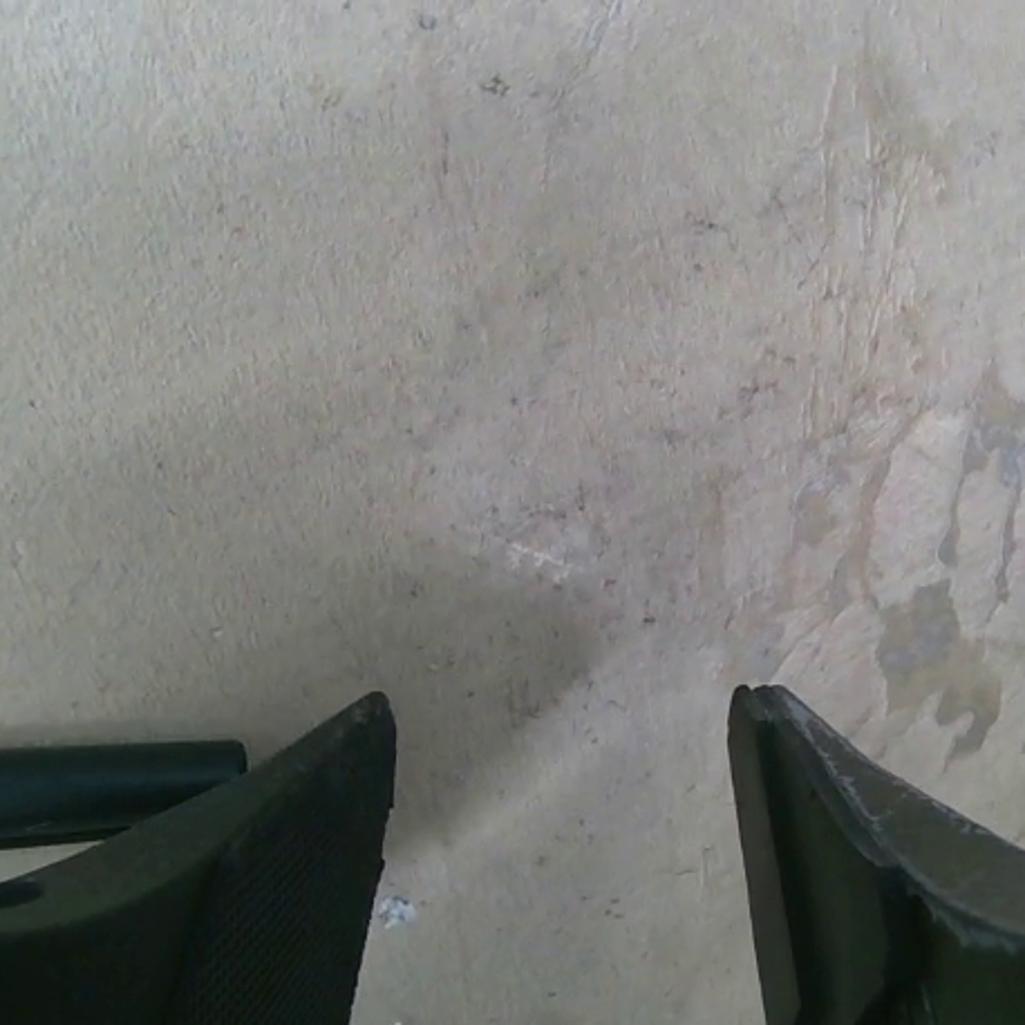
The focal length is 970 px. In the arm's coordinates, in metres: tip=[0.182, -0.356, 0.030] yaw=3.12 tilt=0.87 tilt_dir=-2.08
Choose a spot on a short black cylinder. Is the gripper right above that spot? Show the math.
Short black cylinder: pixel (59, 788)
Where the gripper would land: (528, 677)
Gap right in the image ≈ -0.071 m
Gap up in the image ≈ -0.007 m
Image right, in the arm's axes = (cos(yaw), sin(yaw)) = (cos(3.12), sin(3.12)) = (-1.000, 0.022)
Image up, in the arm's axes = (-sin(yaw), cos(yaw)) = (-0.022, -1.000)
Move = gap right × image right + gap up × image up = -0.071 × (-1.000, 0.022) + (-0.007) × (-0.022, -1.000) = (0.071, 0.005) m
Target = tip + move = (0.182, -0.356) + (0.071, 0.005) = (0.253, -0.351) m
Distance to move = √(0.071² + 0.005²) = 0.071 m
Lined up (within 0.02 m)? 0.071 ≥ 0.02, so no
